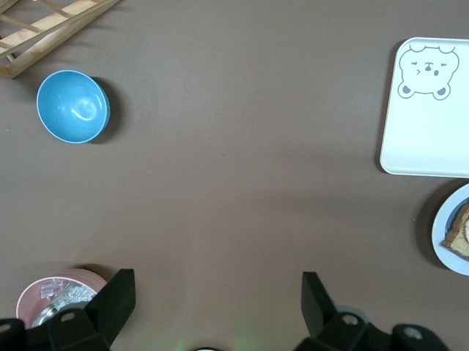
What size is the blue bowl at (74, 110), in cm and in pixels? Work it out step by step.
Real size ≈ 13.2 cm
Opposite edges: (48, 130), (95, 83)
Size in the image = √((95 - 48)² + (130 - 83)²) = 66 px
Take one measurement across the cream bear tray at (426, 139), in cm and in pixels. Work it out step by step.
Real size ≈ 26.9 cm
Opposite edges: (424, 174), (430, 38)
Size in the image = √((430 - 424)² + (174 - 38)²) = 136 px
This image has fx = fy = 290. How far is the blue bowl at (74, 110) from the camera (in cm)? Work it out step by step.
Distance = focal length × real size / size in the image = 290 × 13.2 / 66 = 58.0 cm
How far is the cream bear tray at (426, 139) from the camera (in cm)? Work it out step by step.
Distance = focal length × real size / size in the image = 290 × 26.9 / 136 = 57.4 cm
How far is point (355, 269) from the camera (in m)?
0.645
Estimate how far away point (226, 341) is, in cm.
68.7
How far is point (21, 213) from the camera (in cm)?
62.8
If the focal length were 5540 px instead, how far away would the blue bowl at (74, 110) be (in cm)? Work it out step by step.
Distance = focal length × real size / size in the image = 5540 × 13.2 / 66 = 1108.0 cm
